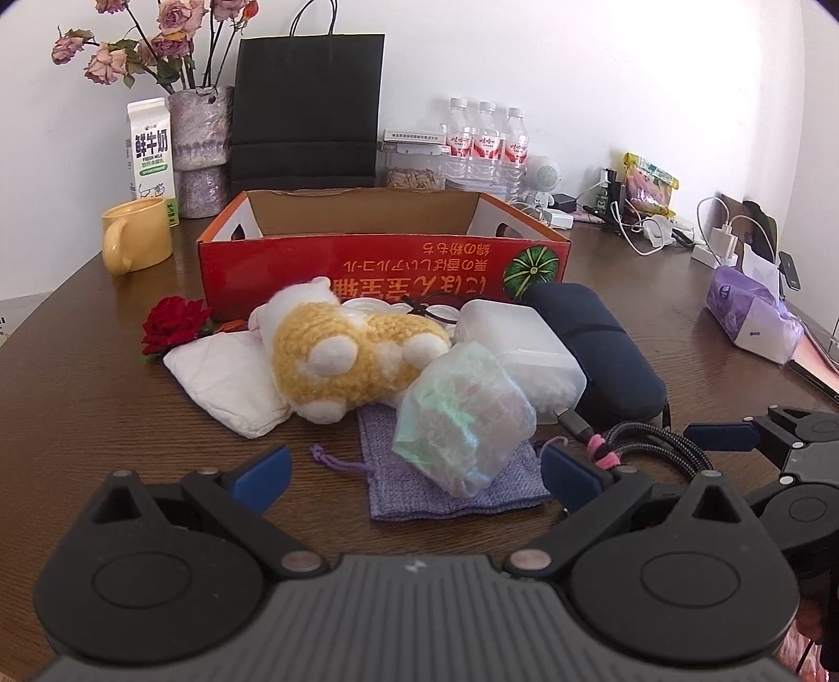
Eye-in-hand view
Prompt: Compare the cardboard box seen at (388, 245) with the translucent plastic bag seen at (464, 417): which one is closer to the camera?
Response: the translucent plastic bag

Prompt: Width across the translucent plastic bag seen at (464, 417), please.
Response: 5.4 centimetres

Prompt: Depth-wise, the milk carton or the yellow mug: which comes first?
Response: the yellow mug

